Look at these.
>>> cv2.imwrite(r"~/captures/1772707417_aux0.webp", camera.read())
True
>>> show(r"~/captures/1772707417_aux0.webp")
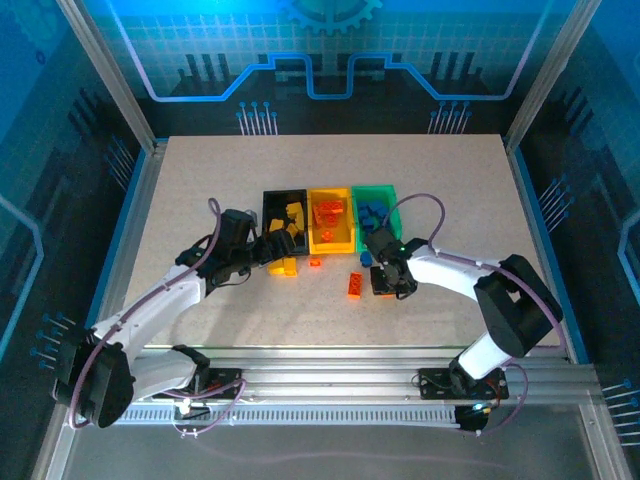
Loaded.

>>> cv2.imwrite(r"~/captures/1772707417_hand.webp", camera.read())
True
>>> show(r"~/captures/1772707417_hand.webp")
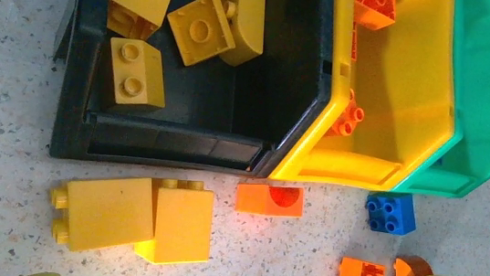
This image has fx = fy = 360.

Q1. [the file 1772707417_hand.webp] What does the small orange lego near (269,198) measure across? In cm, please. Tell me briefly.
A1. The real-world width of the small orange lego near (269,198) is close to 1.8cm.

